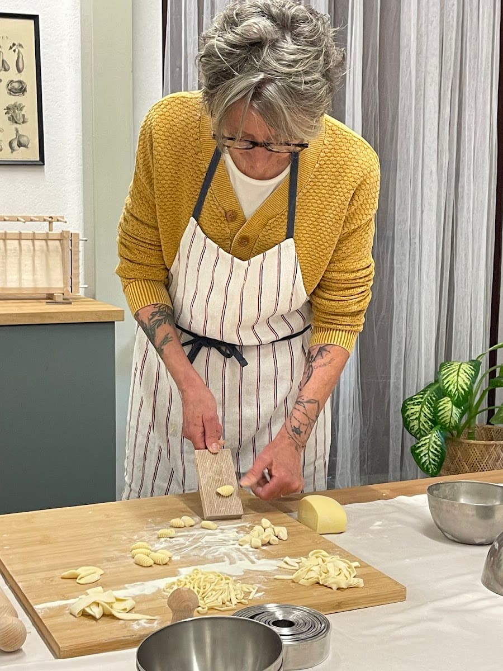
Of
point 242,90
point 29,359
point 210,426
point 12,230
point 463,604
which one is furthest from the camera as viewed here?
point 12,230

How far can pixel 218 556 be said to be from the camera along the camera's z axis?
1.18 metres

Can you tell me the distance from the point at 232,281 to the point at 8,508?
113 centimetres

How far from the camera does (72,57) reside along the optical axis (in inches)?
112

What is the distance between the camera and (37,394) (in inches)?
91.1

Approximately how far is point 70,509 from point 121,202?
5.50 feet

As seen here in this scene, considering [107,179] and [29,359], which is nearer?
[29,359]

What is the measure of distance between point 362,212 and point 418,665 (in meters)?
0.91

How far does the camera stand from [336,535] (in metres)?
1.30

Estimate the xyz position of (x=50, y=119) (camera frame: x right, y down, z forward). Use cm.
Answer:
(-68, -73, 284)

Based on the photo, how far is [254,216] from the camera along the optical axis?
5.11 feet

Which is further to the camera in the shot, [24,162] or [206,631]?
[24,162]

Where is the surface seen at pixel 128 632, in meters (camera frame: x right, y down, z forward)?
(-0.14, 0.33, 0.95)

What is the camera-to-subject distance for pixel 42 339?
2303 millimetres

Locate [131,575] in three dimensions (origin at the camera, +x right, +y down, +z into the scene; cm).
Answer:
(-16, 32, 111)

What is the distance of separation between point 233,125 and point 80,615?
0.76m

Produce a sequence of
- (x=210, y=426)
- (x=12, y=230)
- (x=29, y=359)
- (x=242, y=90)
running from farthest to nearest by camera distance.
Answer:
(x=12, y=230)
(x=29, y=359)
(x=210, y=426)
(x=242, y=90)

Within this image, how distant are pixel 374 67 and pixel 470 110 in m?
0.43

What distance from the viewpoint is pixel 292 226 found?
61.6 inches

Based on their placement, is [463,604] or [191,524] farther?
[191,524]

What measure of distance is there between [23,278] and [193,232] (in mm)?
1102

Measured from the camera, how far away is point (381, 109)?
3.02 meters

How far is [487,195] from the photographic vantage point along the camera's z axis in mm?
3244
